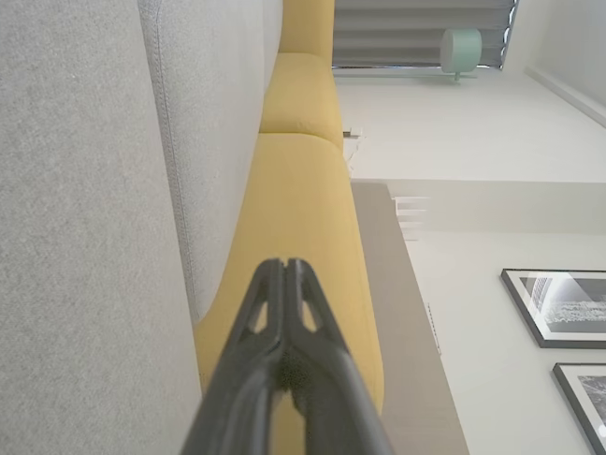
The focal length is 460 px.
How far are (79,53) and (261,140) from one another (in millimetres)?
1397

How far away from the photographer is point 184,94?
589 millimetres

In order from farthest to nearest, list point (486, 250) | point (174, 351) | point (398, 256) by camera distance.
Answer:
point (486, 250) > point (398, 256) > point (174, 351)

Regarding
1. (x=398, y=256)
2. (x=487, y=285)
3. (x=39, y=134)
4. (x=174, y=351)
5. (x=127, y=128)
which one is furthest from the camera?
(x=487, y=285)

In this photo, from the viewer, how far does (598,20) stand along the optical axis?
9.623 ft

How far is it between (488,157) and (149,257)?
2230mm

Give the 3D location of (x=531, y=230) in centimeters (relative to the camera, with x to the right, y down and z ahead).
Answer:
(108.4, 1.6, 221.0)

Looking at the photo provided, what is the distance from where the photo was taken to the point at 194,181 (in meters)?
0.650

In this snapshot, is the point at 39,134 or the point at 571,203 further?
the point at 571,203

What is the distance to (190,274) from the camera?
27.98 inches

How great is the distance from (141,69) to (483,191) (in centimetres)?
198.5

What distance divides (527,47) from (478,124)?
1422mm

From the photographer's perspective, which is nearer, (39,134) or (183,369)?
(39,134)

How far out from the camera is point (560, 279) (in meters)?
1.884

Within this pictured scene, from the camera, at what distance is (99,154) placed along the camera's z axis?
269mm

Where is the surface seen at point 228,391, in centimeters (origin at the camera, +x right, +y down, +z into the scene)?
(-1.1, 2.5, 6.9)

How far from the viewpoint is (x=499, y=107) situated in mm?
2938

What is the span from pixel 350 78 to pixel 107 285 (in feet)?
11.120

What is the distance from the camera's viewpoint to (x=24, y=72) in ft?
0.641

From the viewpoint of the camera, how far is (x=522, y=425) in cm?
134.0

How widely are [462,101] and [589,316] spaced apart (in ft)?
5.757

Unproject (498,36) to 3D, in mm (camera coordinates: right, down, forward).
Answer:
(1519, -1486, 3605)

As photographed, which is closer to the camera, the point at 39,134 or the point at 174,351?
the point at 39,134
